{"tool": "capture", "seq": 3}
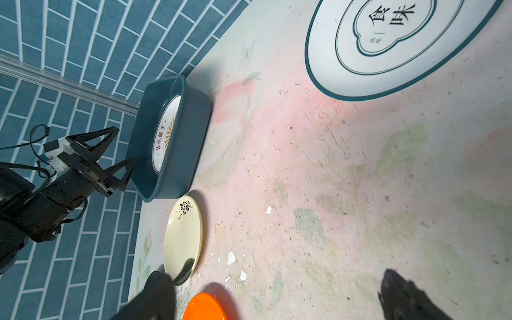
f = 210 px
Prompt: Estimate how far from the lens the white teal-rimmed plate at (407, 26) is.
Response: Approx. 7.7 inches

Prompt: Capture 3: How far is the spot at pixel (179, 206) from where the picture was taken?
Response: Approx. 18.3 inches

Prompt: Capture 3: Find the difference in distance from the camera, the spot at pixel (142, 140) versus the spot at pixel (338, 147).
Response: Approx. 18.2 inches

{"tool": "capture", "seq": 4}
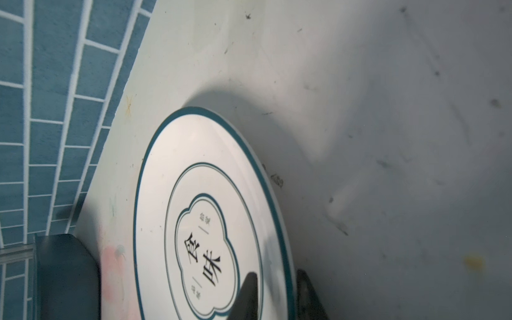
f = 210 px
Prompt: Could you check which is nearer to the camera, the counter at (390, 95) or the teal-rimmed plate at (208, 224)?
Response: The counter

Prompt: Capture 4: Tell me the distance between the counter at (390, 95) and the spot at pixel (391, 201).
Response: Approx. 1.4 inches

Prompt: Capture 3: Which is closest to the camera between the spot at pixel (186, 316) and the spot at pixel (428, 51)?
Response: The spot at pixel (428, 51)

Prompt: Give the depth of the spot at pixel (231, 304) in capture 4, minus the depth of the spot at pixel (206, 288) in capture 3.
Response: -9.1 inches

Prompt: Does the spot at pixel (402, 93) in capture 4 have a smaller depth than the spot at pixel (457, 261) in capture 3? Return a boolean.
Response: True

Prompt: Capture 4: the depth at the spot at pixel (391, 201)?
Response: Approx. 2.8 inches

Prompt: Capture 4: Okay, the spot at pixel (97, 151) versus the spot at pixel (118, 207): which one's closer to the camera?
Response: The spot at pixel (118, 207)

